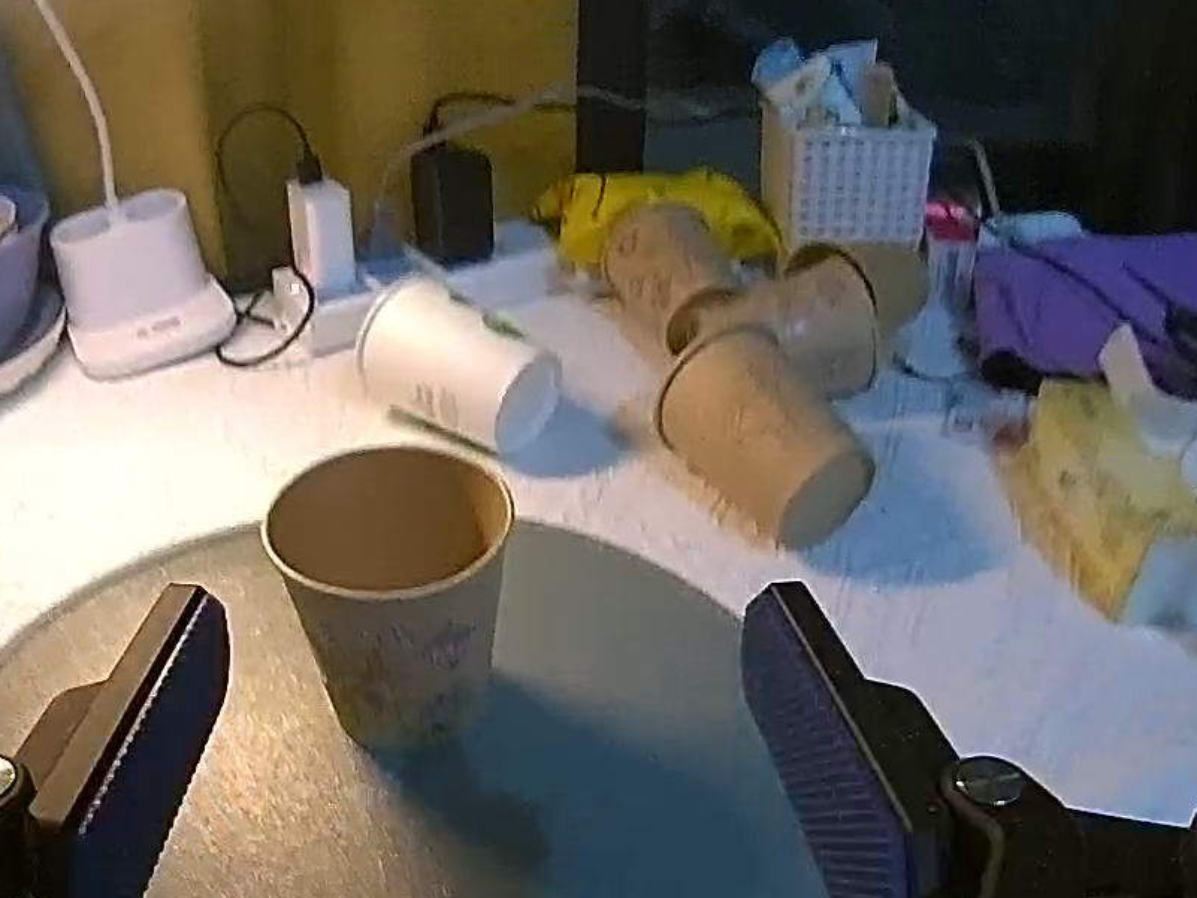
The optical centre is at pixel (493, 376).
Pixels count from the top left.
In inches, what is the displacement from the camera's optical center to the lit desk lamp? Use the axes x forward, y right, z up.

(21.2, -8.4, 1.6)

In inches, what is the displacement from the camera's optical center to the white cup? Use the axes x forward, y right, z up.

(16.5, -0.5, -0.3)

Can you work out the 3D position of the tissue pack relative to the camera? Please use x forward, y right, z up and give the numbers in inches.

(12.4, 10.0, -2.3)

